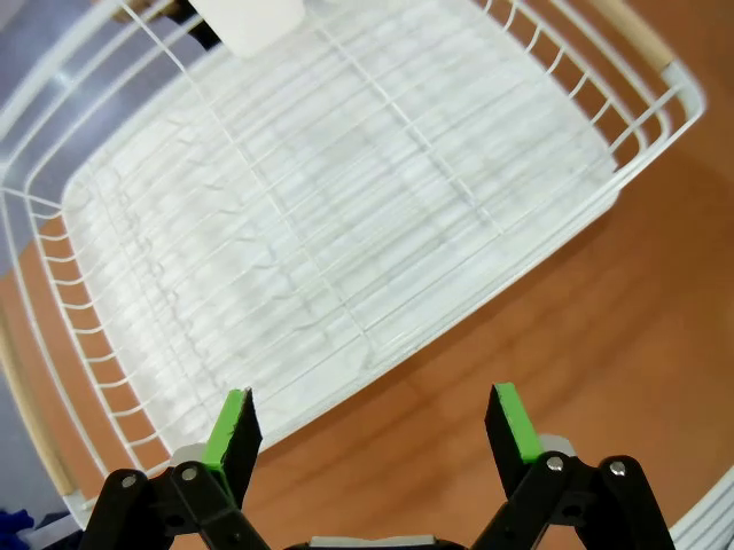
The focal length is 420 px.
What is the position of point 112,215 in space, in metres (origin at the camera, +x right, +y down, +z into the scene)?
(-0.235, -0.061, 0.332)

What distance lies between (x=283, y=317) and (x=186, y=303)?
3.36 inches

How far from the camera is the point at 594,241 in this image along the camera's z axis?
0.282 metres

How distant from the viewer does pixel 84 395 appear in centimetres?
31.6

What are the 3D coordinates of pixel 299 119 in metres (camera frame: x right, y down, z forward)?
(-0.054, -0.132, 0.319)

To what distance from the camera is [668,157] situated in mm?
280

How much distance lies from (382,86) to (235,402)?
276 mm

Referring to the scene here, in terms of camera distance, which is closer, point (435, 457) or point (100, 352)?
point (435, 457)

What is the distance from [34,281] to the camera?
0.337 m

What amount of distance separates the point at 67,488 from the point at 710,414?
47.1 cm

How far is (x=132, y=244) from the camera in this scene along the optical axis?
1.071ft

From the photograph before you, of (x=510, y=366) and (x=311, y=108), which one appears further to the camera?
(x=311, y=108)

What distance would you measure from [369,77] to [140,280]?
0.259 metres

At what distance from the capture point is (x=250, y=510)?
28.9 centimetres

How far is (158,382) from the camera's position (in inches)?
12.14

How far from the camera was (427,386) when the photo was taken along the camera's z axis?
0.285 metres
